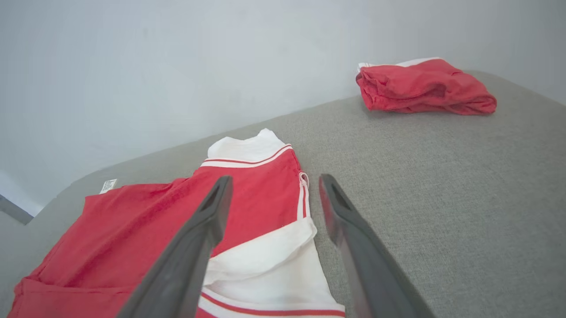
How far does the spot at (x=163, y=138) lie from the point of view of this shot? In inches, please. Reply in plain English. In camera coordinates, the spot at (x=163, y=138) has a depth of 28 inches.
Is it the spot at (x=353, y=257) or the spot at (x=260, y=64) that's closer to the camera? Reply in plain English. Between the spot at (x=353, y=257) and the spot at (x=260, y=64), the one that comes first in depth is the spot at (x=353, y=257).
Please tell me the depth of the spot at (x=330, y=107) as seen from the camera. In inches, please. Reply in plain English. In this image, the depth of the spot at (x=330, y=107) is roughly 17 inches.
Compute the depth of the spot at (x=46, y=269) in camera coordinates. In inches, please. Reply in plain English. Measured from the camera, the spot at (x=46, y=269) is 12 inches away.
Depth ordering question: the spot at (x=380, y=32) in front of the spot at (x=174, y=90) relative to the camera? yep
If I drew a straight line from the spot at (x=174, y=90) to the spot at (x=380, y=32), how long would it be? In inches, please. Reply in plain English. The estimated distance from the spot at (x=380, y=32) to the spot at (x=174, y=90) is 22 inches.
